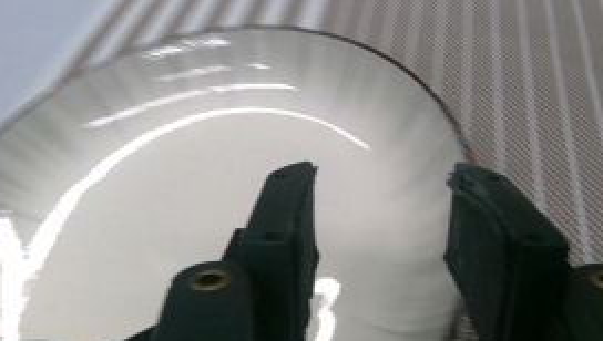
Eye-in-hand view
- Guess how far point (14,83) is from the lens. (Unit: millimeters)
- around 278 mm
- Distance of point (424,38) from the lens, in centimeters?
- around 23.0 cm
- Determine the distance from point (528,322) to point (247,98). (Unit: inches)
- around 6.3 in
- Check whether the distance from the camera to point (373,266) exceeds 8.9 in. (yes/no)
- no
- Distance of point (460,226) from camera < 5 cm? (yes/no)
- no
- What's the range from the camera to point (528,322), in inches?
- around 2.7 in
